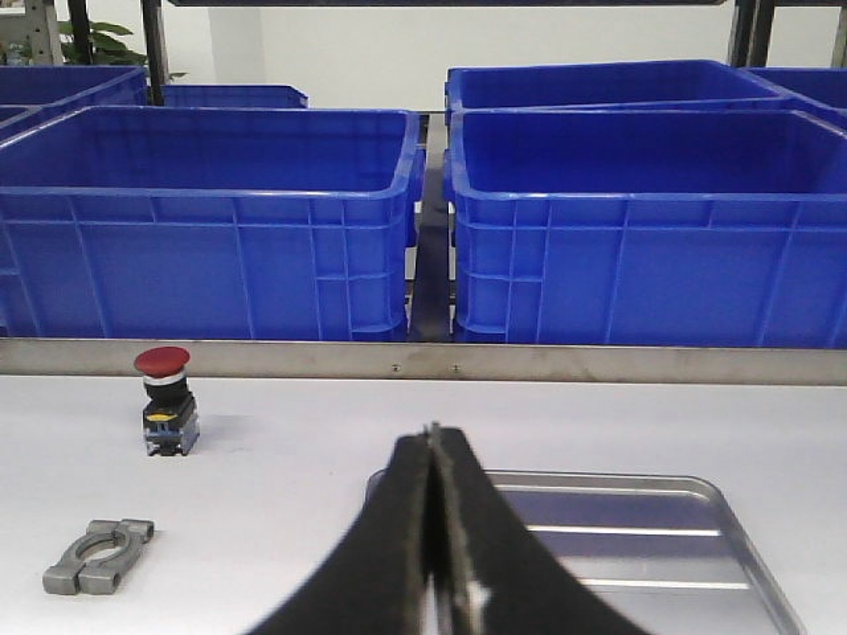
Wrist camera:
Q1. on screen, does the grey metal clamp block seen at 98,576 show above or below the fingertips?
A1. below

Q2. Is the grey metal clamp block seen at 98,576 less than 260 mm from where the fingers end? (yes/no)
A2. no

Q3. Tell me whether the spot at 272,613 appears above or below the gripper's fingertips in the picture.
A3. below

